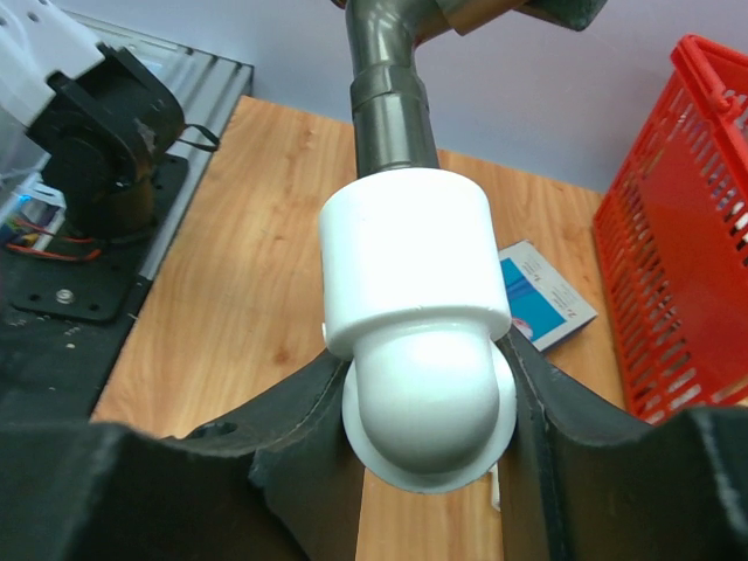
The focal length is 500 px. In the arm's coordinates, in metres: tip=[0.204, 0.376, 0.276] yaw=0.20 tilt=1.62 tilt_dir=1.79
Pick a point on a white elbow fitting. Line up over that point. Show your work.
White elbow fitting: at (414, 291)
Spot straight below the gripper: (412, 338)
Gap right in the image ≈ -0.014 m
Gap up in the image ≈ -0.027 m (measured in the arm's xy plane; from this camera angle, the point appears above the landing spot)
Image right, in the arm's axes = (cos(yaw), sin(yaw)) = (cos(0.20), sin(0.20)) = (0.980, 0.199)
Image up, in the arm's axes = (-sin(yaw), cos(yaw)) = (-0.199, 0.980)
Move = gap right × image right + gap up × image up = -0.014 × (0.980, 0.199) + (-0.027) × (-0.199, 0.980) = (-0.008, -0.029) m
New position = tip + move = (0.204, 0.376) + (-0.008, -0.029) = (0.196, 0.347) m
Length of the move = √((-0.008)² + (-0.029)²) = 0.030 m
Lined up to begin with (within 0.02 m)? 0.030 ≥ 0.02, so no
